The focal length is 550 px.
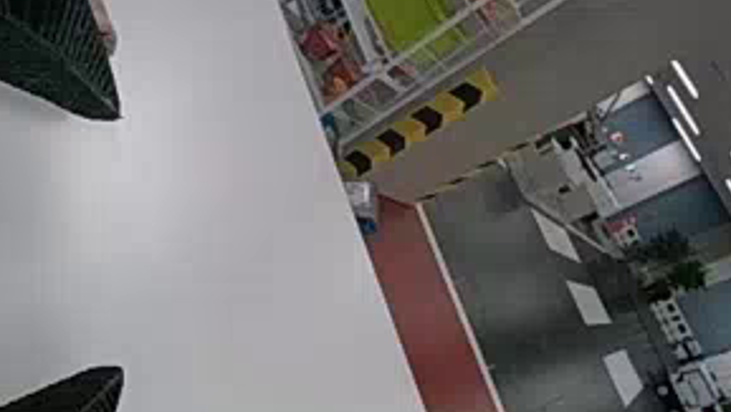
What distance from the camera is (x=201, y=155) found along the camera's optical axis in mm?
422

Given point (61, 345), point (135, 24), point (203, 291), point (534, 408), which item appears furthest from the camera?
point (534, 408)

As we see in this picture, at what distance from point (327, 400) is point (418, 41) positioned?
4.681 ft

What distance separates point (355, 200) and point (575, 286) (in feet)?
16.898

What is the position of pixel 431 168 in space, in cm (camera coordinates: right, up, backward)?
(33.3, 19.2, -288.1)

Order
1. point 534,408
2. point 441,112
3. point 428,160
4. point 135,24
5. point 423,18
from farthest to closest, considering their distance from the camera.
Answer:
point 534,408 → point 428,160 → point 441,112 → point 423,18 → point 135,24

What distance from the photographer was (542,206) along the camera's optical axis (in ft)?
24.172

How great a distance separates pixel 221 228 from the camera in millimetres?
400

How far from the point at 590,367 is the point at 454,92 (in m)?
3.983

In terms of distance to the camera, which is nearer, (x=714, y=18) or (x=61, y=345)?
(x=61, y=345)

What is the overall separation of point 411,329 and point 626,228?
952.6 centimetres

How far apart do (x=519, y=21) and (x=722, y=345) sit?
1157.4 cm

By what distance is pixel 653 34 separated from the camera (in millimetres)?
2387

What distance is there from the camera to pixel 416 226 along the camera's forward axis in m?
3.317

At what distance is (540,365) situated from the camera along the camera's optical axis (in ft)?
13.005

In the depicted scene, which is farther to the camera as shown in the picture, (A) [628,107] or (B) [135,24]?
(A) [628,107]

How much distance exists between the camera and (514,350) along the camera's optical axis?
3684mm

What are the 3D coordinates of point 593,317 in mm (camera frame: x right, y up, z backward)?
(2708, -1337, -6646)

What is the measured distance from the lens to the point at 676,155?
10.177 m

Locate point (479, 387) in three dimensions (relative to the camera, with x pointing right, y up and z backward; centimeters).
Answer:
(60.9, -98.3, -294.1)

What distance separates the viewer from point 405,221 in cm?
322.3

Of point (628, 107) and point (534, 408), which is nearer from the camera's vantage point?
point (534, 408)

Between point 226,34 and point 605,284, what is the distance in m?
9.118
